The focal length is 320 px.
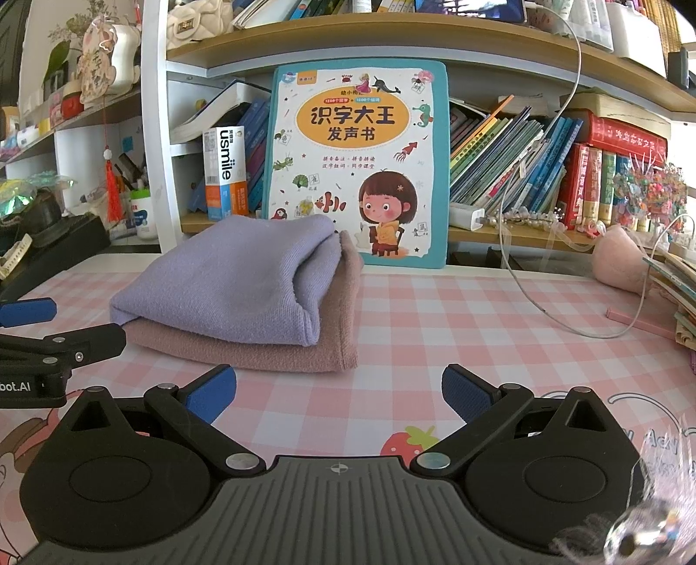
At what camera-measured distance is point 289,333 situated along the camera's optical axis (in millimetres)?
194

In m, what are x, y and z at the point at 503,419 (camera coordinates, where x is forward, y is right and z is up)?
(0.067, 0.040, -0.031)

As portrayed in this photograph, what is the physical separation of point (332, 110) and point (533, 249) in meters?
0.323

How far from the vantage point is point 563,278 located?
0.347 meters

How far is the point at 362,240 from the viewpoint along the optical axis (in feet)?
1.299

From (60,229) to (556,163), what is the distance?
841mm

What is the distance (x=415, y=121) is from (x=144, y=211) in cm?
49.0

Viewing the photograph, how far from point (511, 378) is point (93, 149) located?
974mm

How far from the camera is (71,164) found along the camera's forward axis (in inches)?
21.96

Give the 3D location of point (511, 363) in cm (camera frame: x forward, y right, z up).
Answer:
(21.7, 13.1, -5.5)

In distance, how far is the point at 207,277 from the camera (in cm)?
24.1

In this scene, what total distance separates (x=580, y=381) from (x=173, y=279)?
32.2 cm

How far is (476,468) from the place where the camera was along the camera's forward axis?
0.051 meters

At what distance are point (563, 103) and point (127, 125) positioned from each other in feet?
3.444

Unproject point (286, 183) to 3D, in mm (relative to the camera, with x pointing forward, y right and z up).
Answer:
(406, -67, 140)

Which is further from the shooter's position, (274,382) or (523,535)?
(274,382)

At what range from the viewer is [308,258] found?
0.914 feet

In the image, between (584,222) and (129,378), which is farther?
(584,222)

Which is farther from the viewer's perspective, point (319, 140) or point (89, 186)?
point (89, 186)

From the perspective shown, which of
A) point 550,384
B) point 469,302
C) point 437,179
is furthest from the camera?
point 437,179

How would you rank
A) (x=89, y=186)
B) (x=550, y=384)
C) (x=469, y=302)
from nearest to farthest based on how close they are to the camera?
(x=550, y=384)
(x=469, y=302)
(x=89, y=186)

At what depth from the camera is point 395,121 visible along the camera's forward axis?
14.44 inches

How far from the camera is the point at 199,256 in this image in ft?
0.892
